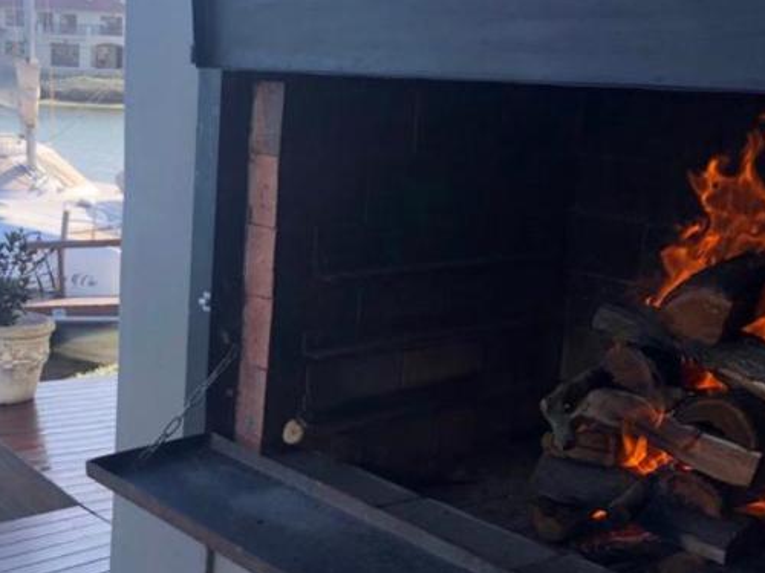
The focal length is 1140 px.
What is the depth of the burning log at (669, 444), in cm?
168.4
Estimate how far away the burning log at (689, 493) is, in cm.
162.4
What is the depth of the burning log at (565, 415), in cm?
186.6
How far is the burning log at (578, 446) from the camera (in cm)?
179.7
